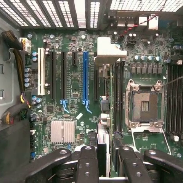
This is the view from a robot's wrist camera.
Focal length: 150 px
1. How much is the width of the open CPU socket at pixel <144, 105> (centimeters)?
7.7 cm.
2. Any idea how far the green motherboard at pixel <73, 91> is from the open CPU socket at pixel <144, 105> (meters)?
0.140 m.
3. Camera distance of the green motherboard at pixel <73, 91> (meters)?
0.286 m.
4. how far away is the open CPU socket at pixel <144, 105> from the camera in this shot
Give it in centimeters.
29.0 cm.
